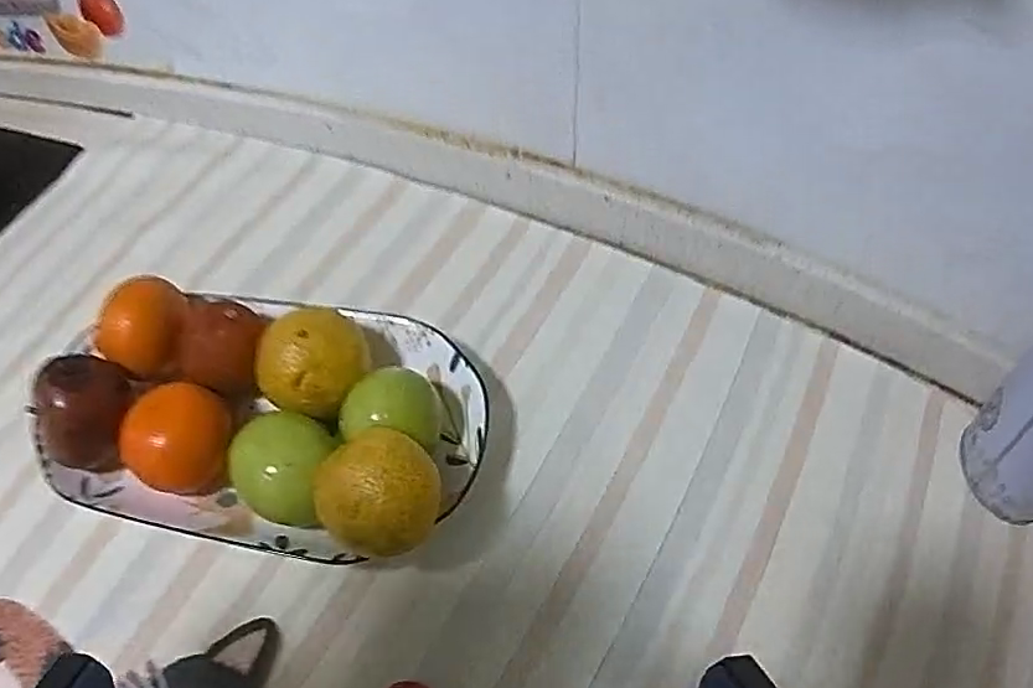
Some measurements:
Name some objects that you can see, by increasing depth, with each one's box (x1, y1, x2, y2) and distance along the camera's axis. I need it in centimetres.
- yellow fruit: [314, 428, 441, 558], 33.5 cm
- green apple: [228, 410, 337, 527], 37.5 cm
- green apple: [340, 367, 443, 451], 38.2 cm
- orange fruit: [119, 382, 231, 495], 39.3 cm
- yellow fruit: [255, 307, 371, 420], 39.6 cm
- brown egg: [33, 355, 134, 471], 39.9 cm
- brown egg: [175, 296, 268, 397], 41.6 cm
- orange fruit: [93, 275, 187, 379], 42.5 cm
- white oval plate: [36, 298, 490, 565], 44.8 cm

